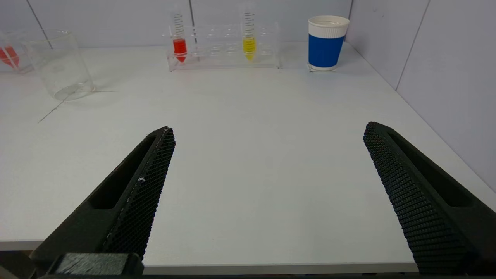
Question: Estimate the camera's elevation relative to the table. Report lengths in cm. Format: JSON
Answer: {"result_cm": 21.6}

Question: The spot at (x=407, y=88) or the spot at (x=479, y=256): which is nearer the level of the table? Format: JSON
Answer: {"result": "spot at (x=407, y=88)"}

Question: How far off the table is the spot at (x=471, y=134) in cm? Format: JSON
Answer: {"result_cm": 3.2}

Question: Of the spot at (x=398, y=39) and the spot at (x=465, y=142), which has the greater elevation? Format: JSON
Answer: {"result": "spot at (x=398, y=39)"}

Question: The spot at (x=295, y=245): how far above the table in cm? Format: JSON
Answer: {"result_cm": 0.0}

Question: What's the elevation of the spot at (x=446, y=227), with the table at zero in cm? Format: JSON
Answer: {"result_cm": 15.2}

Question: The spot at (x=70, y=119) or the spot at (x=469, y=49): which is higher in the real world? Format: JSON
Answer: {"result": "spot at (x=469, y=49)"}

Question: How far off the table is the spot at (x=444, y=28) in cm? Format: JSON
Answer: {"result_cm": 12.0}

